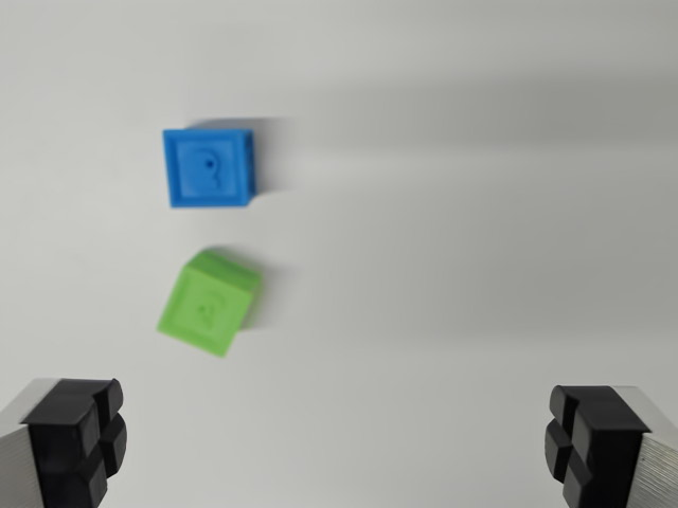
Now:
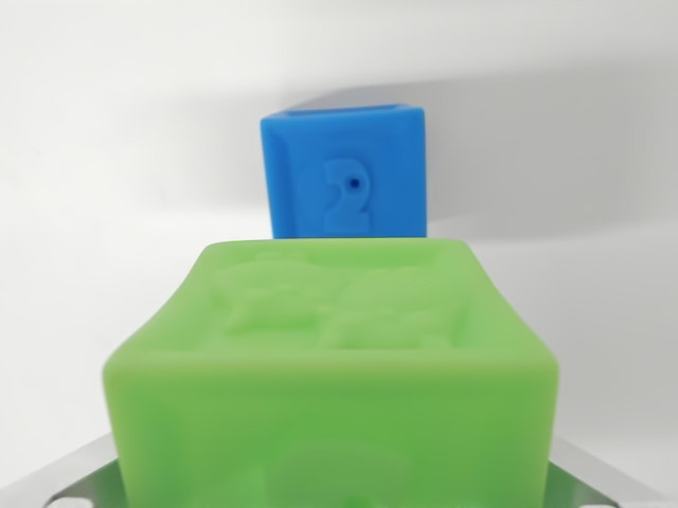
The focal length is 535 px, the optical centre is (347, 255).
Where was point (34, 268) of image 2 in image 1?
[39, 212]
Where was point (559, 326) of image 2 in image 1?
[343, 258]
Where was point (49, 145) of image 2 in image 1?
[54, 142]
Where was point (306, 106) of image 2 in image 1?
[198, 127]
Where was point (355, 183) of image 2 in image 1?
[210, 164]
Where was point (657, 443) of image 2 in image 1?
[404, 333]
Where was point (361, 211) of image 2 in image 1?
[213, 178]
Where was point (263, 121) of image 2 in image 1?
[164, 131]
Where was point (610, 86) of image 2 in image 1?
[359, 125]
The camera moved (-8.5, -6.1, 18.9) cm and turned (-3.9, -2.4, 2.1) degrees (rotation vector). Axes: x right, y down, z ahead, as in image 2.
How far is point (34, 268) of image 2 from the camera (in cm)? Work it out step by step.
In image 1: (39, 212)
Lens distortion: small
Corrected for the turn = (39, 212) rotated by (3.9, 2.4, -2.1) degrees = (64, 187)
Disparity in y = 187 - 268 = -81 px
Pixels from centre = 187 - 255 = -68 px
Depth = (focal length * move down - pixels from centre * move ahead) / disparity = (535 * (-6.1) - (-68) * 18.9) / (-81) = (-3263.5 - (-1285.2)) / (-81) = -1978.3 / (-81) = 24.4 cm
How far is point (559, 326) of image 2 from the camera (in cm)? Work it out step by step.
In image 1: (343, 258)
Lens distortion: small
Corrected for the turn = (343, 258) rotated by (3.9, 2.4, -2.1) degrees = (365, 221)
Disparity in x = 365 - 559 = -194 px
Pixels from centre = 365 - 347 = 18 px
Depth = (focal length * move right - pixels from centre * move ahead) / disparity = (535 * (-8.5) - 18 * 18.9) / (-194) = (-4547.5 - 340.2) / (-194) = -4887.7 / (-194) = 25.2 cm
